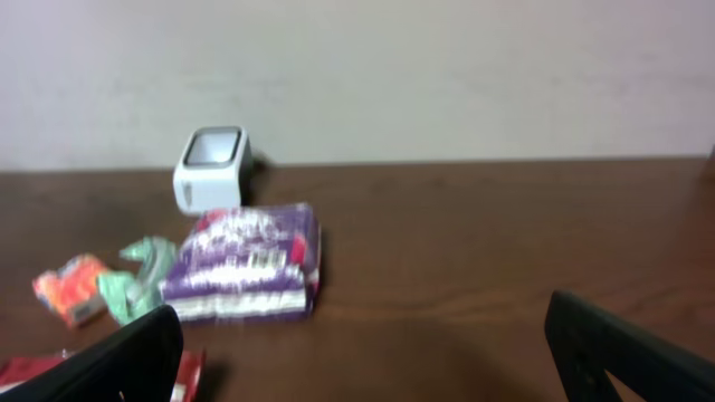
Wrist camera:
**With 30 cm more along my pointing direction, would I still be short of the orange packet at column 68, row 287? Return a boolean.**
false

**Relative to my fingertips, how far to the side is the orange packet at column 68, row 287?**
left 26.4 cm

**The purple packet at column 241, row 274 is on the left or the right of the end effector?**
left

**Left or right: where is the scanner at column 210, row 168 relative to the jaws?**
left

**Relative to the hand, does the green packet at column 133, row 278 fall on the left or right?**
left

